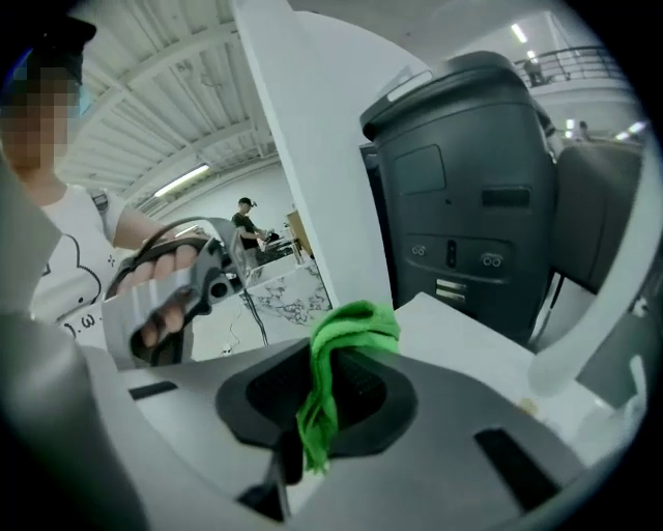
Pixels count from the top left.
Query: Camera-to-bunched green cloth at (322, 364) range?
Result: 91 millimeters
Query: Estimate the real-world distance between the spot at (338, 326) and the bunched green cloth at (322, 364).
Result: 29 millimeters
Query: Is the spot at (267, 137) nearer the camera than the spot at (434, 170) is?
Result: No
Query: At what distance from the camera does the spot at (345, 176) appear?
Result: 466 millimeters
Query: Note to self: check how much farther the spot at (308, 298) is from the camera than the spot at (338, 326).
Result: 756 millimeters
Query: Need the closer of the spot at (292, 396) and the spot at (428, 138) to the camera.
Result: The spot at (292, 396)
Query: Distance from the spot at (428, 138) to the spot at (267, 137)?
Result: 2955 millimeters
